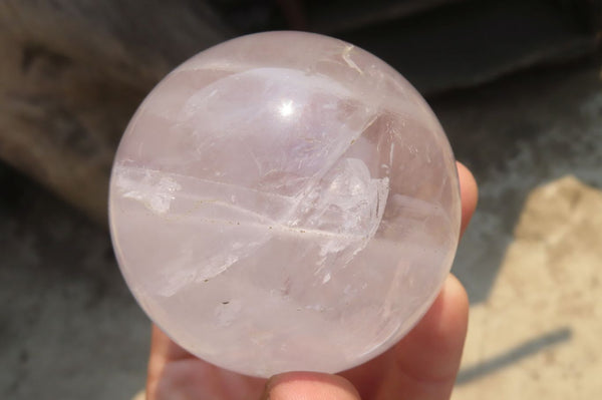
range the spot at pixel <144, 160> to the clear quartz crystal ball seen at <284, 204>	31 millimeters
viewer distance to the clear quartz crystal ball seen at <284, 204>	175 millimeters
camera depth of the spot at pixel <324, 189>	175 millimeters
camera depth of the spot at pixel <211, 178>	176 millimeters
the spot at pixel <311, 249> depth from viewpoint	176 millimeters
